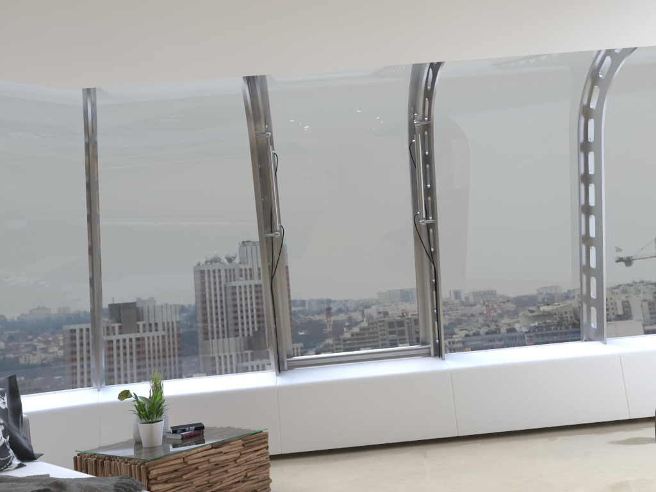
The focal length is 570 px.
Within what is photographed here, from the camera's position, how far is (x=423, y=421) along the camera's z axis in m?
4.96

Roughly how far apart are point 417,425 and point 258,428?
1607mm

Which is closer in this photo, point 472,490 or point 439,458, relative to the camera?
point 472,490

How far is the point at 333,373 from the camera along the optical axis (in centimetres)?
513

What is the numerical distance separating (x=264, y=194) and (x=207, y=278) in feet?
3.17

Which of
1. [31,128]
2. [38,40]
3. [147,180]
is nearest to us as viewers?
[38,40]

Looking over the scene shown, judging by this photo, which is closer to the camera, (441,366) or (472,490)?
(472,490)

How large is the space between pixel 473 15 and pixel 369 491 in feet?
10.2

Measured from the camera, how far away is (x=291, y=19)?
3374 millimetres

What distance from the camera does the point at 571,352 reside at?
17.0 ft

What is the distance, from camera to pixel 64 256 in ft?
16.8

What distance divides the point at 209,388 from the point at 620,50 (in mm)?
4619

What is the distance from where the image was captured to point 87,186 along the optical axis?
16.9 ft

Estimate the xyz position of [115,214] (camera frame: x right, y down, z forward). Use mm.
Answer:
(-1956, -286, 5233)

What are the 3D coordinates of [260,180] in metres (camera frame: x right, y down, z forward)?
(-0.60, -0.57, 5.02)

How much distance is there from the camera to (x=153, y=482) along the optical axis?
3.28 metres

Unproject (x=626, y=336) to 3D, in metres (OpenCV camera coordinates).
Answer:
(2.96, 0.90, 5.65)

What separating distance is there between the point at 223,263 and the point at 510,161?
2.87 m

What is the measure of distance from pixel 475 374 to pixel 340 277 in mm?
1504

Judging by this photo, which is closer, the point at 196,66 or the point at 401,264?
the point at 196,66

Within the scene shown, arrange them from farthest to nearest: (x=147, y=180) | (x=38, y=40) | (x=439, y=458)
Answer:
(x=147, y=180) → (x=439, y=458) → (x=38, y=40)

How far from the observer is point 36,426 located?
15.2 feet

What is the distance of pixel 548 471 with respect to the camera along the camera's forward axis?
3809mm
